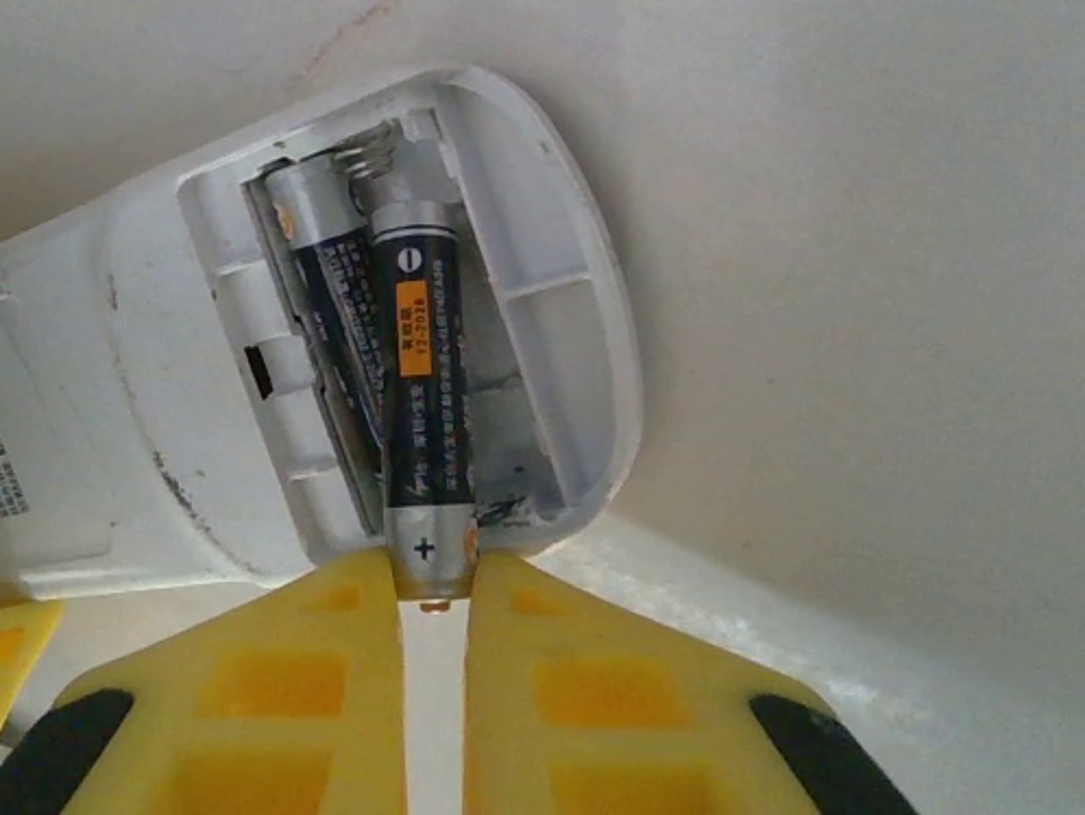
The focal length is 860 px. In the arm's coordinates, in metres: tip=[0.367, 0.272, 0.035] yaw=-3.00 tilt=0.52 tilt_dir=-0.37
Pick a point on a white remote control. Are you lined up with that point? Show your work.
White remote control: at (62, 402)
Going straight down, the gripper lands at: (479, 552)
Offset right in the picture ≈ -0.061 m
Offset up in the picture ≈ 0.012 m
Picture right, in the arm's axes = (cos(yaw), sin(yaw)) = (cos(-3.00), sin(-3.00)) = (-0.990, -0.141)
Picture up, in the arm's axes = (-sin(yaw), cos(yaw)) = (0.141, -0.990)
Move = offset right · picture right + offset up · picture up = -0.061 · (-0.990, -0.141) + 0.012 · (0.141, -0.990) = (0.062, -0.003) m
Goal = tip + move = (0.367, 0.272) + (0.062, -0.003) = (0.429, 0.269) m
Distance to move = √(0.062² + (-0.003)²) = 0.062 m
Lined up (within 0.02 m)? 0.062 ≥ 0.02, so no
